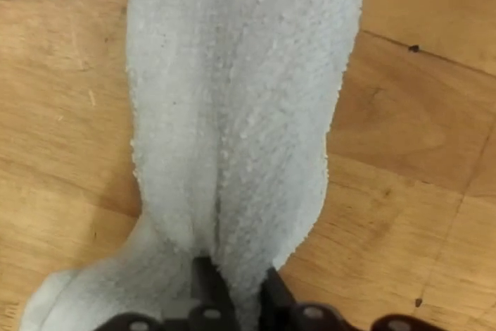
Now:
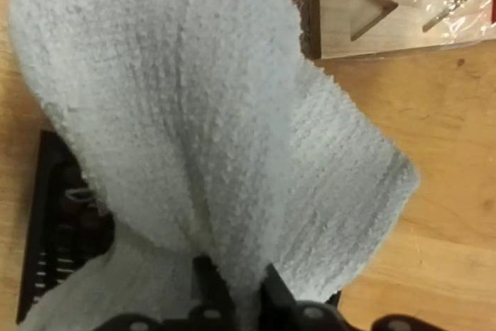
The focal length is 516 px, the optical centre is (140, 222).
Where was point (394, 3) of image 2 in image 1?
out of view
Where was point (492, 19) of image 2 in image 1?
out of view
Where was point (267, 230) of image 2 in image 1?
moved
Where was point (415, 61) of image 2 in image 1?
[70, 5]
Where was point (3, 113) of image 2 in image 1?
out of view
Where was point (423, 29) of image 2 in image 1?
out of view
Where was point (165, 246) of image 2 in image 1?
moved
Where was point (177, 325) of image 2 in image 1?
on the gripper
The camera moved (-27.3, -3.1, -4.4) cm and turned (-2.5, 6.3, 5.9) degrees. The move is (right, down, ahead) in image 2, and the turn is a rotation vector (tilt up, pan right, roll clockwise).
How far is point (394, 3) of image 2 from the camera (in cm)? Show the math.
Same point in image 1: out of view, so can't triangulate
Estimated depth ~ 31.6 cm
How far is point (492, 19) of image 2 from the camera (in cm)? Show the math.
Same point in image 1: out of view, so can't triangulate
Estimated depth ~ 32.5 cm
